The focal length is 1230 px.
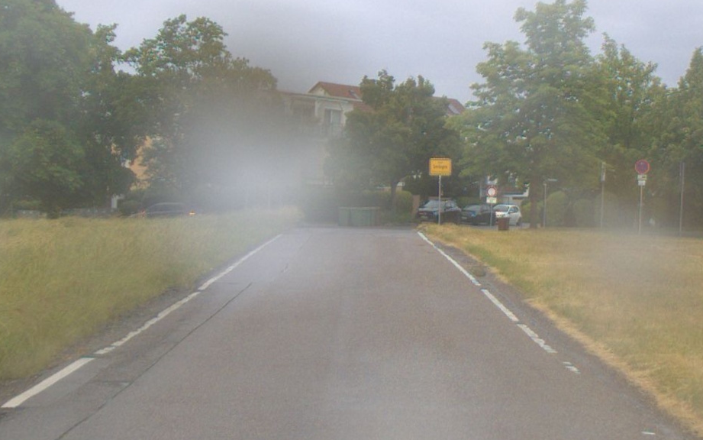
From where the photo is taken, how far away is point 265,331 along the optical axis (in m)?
14.2

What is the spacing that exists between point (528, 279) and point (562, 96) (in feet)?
101

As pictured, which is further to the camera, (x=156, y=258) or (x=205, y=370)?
(x=156, y=258)

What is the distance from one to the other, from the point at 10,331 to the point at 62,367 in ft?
3.41

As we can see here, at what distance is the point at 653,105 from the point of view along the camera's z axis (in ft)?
223

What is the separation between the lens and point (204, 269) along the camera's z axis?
24.5 meters

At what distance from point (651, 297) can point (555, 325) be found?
3.08 meters

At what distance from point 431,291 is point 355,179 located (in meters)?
55.2

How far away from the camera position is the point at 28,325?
10960mm

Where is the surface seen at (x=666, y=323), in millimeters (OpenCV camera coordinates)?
(3710, 1162, 14386)

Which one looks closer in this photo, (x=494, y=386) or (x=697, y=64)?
(x=494, y=386)

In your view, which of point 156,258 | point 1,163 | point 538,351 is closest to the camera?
point 538,351

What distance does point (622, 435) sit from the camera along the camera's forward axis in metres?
8.02

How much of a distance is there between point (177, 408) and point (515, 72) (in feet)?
149

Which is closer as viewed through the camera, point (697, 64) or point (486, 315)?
point (486, 315)

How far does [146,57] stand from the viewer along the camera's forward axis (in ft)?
200

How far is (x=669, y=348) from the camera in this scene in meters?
12.2

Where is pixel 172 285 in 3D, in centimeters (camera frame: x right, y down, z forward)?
(-295, 103, 2058)

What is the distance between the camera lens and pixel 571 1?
52561 mm

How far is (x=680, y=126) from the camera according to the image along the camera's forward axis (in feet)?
222

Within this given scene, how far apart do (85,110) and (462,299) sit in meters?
49.6

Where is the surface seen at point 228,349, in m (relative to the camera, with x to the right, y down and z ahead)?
(-1.24, 1.24, 12.57)

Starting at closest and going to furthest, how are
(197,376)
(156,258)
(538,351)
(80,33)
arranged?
(197,376) < (538,351) < (156,258) < (80,33)
